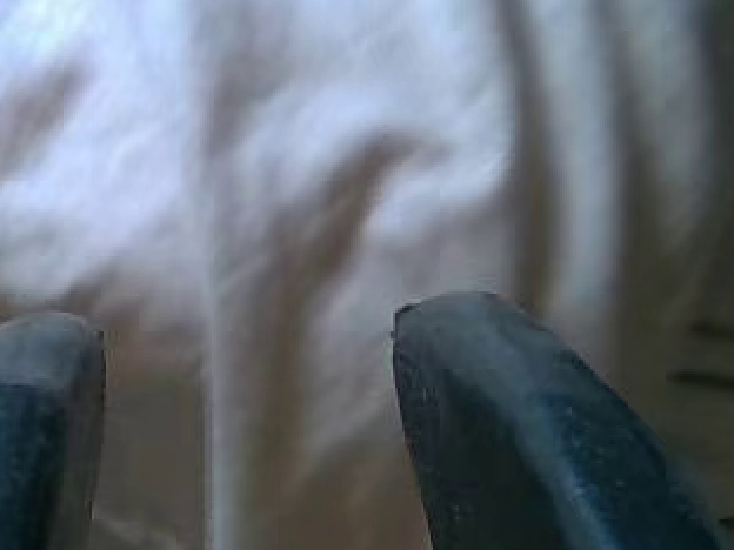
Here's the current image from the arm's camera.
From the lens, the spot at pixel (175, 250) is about 14.8 centimeters away.
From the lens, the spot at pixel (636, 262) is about 17.1 centimeters away.
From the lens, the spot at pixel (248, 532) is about 15.1 centimeters away.
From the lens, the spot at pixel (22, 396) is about 6.9 centimeters away.
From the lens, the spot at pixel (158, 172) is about 15.0 centimeters away.
